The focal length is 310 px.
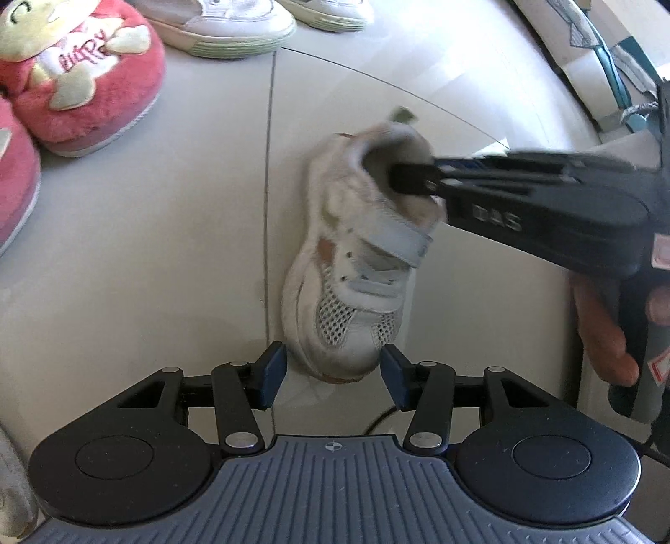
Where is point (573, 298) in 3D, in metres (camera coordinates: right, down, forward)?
(0.407, 0.040, 0.419)

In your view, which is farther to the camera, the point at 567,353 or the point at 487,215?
the point at 567,353

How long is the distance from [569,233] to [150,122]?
22.2 centimetres

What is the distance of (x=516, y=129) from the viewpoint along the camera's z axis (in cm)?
41.1

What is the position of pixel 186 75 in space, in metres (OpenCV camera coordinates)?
(-0.104, -0.141, 0.170)

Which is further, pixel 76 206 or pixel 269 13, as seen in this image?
pixel 269 13

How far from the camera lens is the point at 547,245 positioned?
0.085 meters

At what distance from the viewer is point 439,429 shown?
0.064m

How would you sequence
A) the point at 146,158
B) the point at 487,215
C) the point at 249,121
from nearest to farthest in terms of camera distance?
the point at 487,215 → the point at 146,158 → the point at 249,121

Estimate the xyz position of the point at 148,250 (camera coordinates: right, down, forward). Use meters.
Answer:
(-0.102, -0.014, 0.151)

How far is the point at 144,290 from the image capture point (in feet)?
0.483

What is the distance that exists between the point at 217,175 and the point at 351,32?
0.756 feet

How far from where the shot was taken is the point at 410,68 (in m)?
0.293

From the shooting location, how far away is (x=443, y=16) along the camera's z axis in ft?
1.290

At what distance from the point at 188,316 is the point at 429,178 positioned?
14.4 cm

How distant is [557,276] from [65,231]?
1.828 feet

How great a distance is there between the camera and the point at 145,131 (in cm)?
15.4

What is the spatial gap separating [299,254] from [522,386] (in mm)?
135

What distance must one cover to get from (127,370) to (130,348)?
0.012 m

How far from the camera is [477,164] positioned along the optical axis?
0.162m

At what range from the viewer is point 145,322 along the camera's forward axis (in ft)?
0.476

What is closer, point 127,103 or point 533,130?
point 127,103

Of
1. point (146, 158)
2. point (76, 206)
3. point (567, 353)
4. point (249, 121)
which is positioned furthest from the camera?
point (567, 353)
